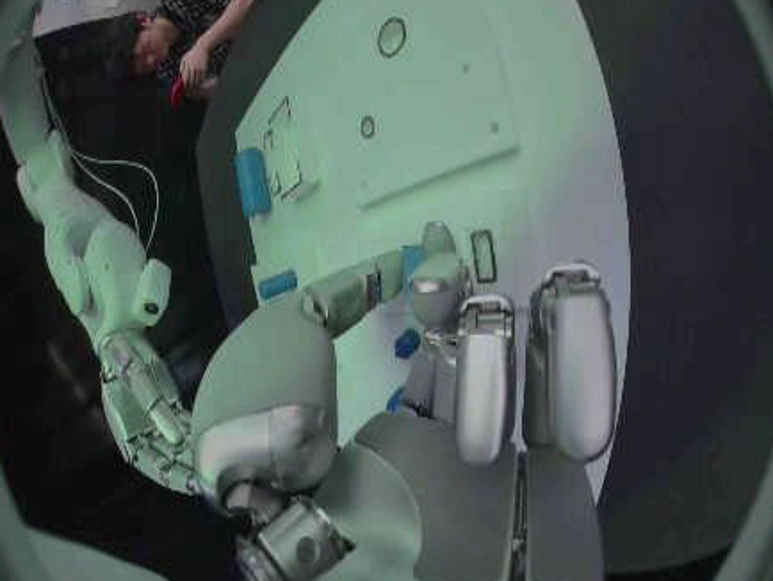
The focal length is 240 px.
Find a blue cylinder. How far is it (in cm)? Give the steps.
Position in the image: (250, 166)
Endpoints: (247, 148), (256, 212)
Span in pixels = √((256 − 247)² + (212 − 148)²) = 65 px
Actual span ≈ 6.1 cm
Depth = focal length × actual span / span in pixels = 240 × 6.1 / 65 = 22.5 cm
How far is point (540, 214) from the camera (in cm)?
10.6
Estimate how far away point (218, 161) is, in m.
0.392
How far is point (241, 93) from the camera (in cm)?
29.8
